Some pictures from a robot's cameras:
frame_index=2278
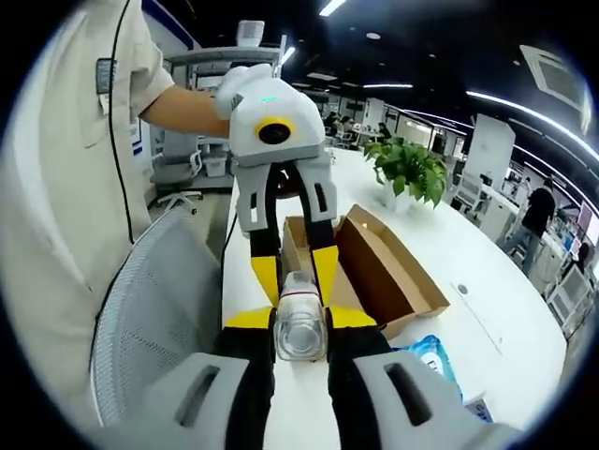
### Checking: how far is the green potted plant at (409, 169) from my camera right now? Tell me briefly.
Roughly 618 mm.

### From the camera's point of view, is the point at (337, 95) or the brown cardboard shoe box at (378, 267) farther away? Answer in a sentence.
It's the point at (337, 95).

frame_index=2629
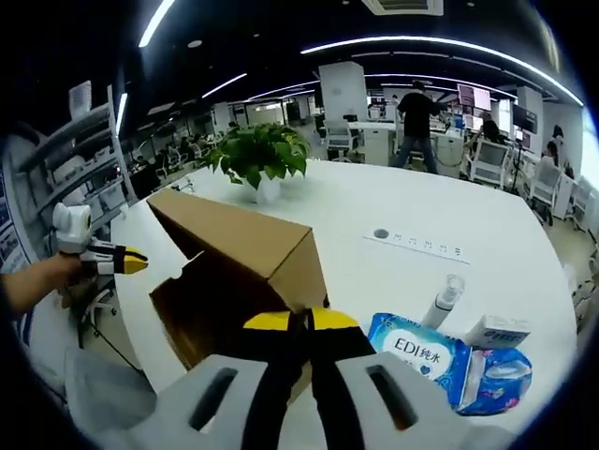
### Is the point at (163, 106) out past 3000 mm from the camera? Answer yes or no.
Yes.

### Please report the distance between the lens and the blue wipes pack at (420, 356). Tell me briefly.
Approximately 179 mm.

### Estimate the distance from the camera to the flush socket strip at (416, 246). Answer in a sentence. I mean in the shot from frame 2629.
I'd estimate 416 mm.

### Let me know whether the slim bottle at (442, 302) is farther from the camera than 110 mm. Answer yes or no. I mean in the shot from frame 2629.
Yes.

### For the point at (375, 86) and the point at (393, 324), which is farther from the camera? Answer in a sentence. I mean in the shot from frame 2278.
The point at (375, 86) is farther.

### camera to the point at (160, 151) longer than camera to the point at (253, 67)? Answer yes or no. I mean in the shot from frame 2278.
Yes.

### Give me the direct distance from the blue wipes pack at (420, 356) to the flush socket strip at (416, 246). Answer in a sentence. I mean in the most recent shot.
My estimate is 293 mm.

